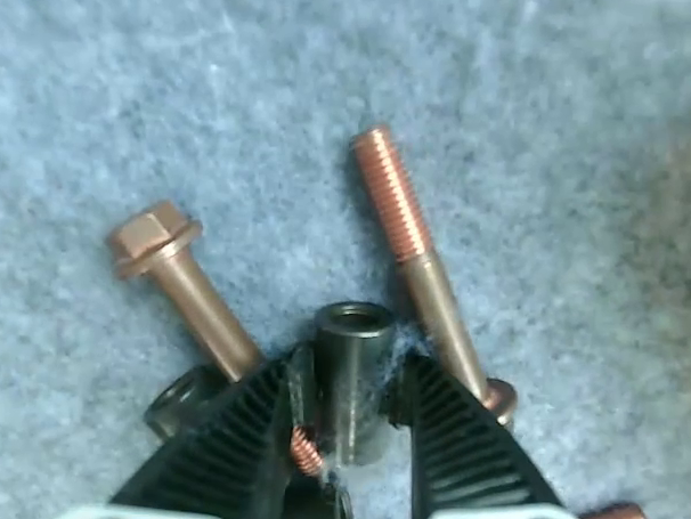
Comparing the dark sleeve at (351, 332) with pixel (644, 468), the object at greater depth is pixel (644, 468).
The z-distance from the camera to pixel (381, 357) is 110 mm.
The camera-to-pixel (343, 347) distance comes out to 107 mm.
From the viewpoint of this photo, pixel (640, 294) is 113 mm away.
